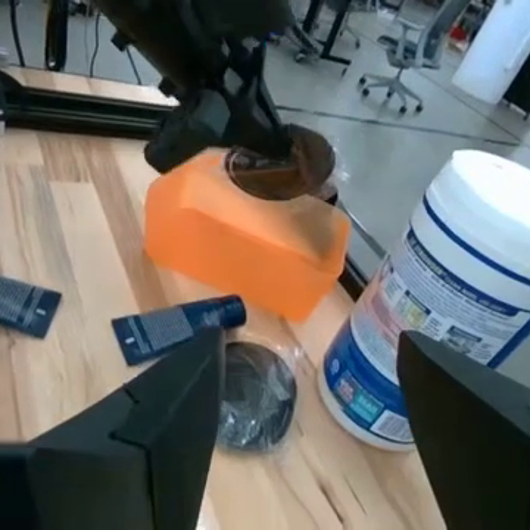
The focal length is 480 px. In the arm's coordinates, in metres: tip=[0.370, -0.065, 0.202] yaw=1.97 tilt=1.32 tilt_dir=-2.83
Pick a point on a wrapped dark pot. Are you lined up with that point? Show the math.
Wrapped dark pot: pixel (255, 390)
Spot straight below the gripper: below the image
Gap right in the image ≈ 0.049 m
Gap up in the image ≈ 0.164 m
Image right, in the arm's axes = (cos(yaw), sin(yaw)) = (cos(1.97), sin(1.97)) = (-0.389, 0.921)
Image up, in the arm's axes = (-sin(yaw), cos(yaw)) = (-0.921, -0.389)
Move = gap right * image right + gap up * image up = 0.049 * (-0.389, 0.921) + 0.164 * (-0.921, -0.389) = (-0.170, -0.019) m
Target = tip + move = (0.370, -0.065) + (-0.170, -0.019) = (0.200, -0.084) m
Length of the move = sqrt((-0.170)^2 + (-0.019)^2) = 0.171 m
Lined up (within 0.02 m)? 0.171 >= 0.02, so no
